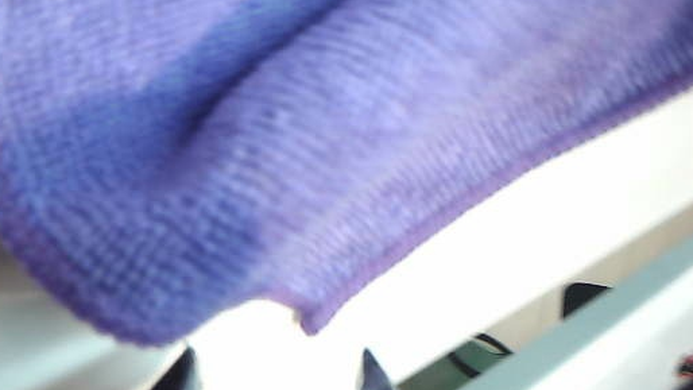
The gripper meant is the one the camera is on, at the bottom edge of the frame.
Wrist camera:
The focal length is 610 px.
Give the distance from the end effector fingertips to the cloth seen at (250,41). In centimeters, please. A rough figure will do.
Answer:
6
